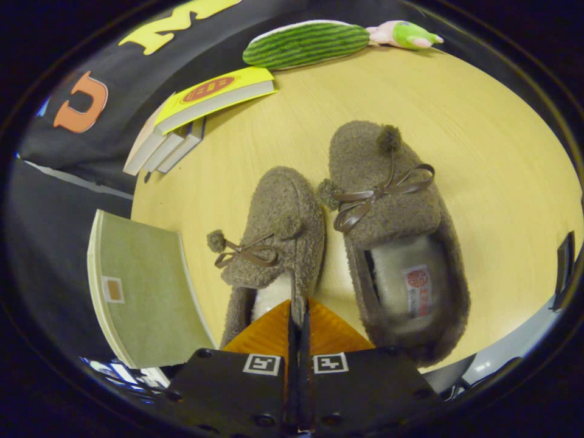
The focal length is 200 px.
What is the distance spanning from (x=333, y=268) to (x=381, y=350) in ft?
0.43

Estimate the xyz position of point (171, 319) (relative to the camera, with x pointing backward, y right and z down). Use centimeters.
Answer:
(-21.4, -17.6, 16.4)

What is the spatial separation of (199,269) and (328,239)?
0.729 ft

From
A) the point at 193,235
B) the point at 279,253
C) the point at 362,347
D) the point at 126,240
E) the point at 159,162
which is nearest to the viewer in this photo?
the point at 362,347

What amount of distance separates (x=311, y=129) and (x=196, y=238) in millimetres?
275

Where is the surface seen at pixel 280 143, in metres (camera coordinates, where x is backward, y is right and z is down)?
(-0.283, -0.018, -0.131)

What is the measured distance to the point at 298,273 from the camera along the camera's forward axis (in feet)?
0.46

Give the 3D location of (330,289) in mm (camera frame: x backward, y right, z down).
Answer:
(-189, 39, 82)

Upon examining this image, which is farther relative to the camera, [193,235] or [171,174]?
[171,174]

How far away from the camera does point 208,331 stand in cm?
25.2

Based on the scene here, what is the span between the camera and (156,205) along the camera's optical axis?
0.46 metres

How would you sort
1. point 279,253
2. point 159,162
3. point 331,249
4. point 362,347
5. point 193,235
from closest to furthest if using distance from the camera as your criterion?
point 362,347 < point 279,253 < point 331,249 < point 193,235 < point 159,162

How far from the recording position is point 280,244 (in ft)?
0.49

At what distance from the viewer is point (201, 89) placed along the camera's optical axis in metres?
0.35

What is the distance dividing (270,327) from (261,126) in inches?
13.55

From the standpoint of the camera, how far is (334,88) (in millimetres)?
269

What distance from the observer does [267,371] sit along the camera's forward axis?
5.5 cm

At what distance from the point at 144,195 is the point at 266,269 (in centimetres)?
64.4

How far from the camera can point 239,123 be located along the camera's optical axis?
36.1cm

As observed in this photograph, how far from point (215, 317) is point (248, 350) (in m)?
0.23

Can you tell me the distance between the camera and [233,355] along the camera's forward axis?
6.4cm

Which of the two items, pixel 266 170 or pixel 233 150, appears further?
pixel 233 150

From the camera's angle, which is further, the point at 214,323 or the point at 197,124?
the point at 197,124
